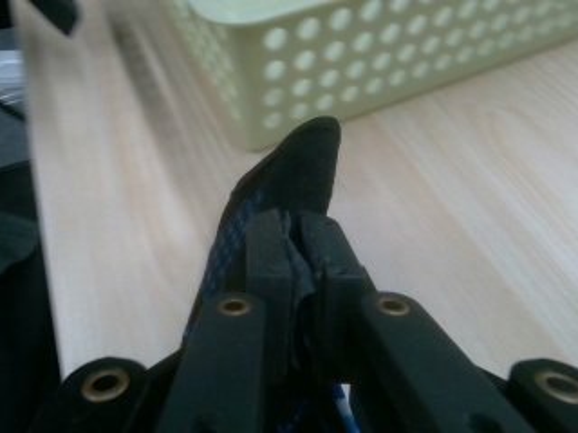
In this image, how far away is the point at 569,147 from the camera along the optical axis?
224 millimetres

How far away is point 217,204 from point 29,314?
17.5 centimetres

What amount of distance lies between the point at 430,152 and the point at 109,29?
0.762 ft

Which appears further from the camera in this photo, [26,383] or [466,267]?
[26,383]

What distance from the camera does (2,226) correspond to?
0.948 ft

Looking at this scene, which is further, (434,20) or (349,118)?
(349,118)

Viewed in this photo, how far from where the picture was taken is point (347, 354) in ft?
0.256

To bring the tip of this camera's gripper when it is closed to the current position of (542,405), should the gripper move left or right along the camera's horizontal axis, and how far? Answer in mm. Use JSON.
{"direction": "right", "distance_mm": 35}

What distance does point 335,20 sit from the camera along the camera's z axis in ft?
0.531

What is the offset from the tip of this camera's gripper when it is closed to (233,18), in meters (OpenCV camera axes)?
(-0.018, -0.079, 0.025)

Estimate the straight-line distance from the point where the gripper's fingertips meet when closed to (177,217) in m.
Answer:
0.095

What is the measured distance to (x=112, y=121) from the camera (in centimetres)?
22.3

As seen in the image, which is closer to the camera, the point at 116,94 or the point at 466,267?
the point at 466,267

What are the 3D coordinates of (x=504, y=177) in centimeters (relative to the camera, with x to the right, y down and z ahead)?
(11.0, -2.0, 21.2)

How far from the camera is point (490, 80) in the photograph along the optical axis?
250mm

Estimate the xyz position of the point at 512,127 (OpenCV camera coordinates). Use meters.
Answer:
(0.124, -0.050, 0.230)

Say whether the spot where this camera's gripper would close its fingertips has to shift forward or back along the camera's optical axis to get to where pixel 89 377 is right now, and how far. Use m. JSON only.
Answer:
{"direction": "back", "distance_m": 0.058}

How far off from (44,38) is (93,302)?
0.209 m

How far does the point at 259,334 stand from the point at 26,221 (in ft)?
1.014

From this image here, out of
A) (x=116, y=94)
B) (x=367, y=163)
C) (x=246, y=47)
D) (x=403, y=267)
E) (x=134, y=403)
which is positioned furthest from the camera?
(x=116, y=94)

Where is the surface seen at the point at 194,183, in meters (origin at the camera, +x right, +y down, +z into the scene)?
(-0.050, -0.018, 0.202)

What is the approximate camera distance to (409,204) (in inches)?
7.89

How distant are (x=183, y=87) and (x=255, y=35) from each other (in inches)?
4.14

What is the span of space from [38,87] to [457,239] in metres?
0.261

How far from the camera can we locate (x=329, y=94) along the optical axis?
0.200m

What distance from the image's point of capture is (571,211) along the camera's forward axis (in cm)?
20.2

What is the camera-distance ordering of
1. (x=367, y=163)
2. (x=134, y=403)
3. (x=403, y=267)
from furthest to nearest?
1. (x=367, y=163)
2. (x=403, y=267)
3. (x=134, y=403)
